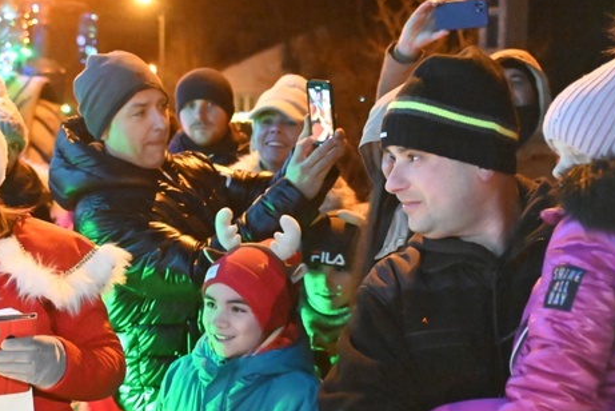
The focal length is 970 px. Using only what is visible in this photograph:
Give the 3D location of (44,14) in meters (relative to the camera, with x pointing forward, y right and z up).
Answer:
(13.25, -3.46, 2.52)

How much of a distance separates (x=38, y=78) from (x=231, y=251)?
4925 millimetres

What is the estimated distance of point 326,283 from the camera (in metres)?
4.31

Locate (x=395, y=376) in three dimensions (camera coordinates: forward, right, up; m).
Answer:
(2.27, 0.21, -0.40)

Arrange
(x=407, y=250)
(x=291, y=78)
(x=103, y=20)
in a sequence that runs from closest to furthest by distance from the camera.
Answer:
(x=407, y=250), (x=291, y=78), (x=103, y=20)

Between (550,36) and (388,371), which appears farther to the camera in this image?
(550,36)

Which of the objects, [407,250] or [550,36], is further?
[550,36]

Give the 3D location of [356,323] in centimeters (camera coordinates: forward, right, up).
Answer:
(236, 12, -29)

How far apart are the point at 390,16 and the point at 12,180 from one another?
1702 cm

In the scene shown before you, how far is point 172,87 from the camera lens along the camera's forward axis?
26966 mm

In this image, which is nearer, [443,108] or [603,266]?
[603,266]

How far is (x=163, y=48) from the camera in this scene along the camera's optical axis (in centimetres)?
2788

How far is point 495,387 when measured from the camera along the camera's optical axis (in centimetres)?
226

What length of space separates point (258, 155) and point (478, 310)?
320 centimetres

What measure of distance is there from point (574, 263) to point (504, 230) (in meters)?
0.45

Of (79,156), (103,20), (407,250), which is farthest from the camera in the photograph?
(103,20)

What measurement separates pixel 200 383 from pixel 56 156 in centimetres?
153

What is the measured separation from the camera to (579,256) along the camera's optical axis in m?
2.03

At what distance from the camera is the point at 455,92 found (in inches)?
96.4

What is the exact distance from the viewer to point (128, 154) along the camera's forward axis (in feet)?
14.3

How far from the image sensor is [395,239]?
3091 millimetres

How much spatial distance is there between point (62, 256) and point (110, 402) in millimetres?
2807

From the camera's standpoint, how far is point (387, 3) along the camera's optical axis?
21958 millimetres
